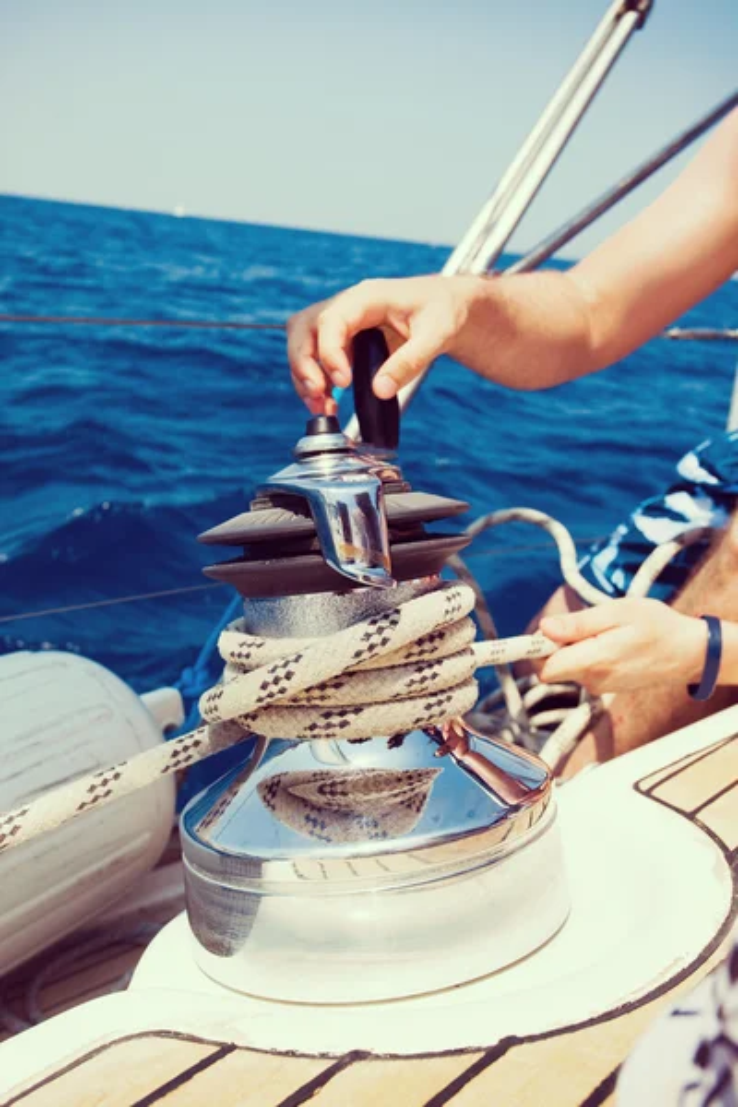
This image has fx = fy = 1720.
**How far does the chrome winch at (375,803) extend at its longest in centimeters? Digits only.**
36.9

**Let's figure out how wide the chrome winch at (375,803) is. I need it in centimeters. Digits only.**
19.7

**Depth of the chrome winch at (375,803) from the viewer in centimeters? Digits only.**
96.2

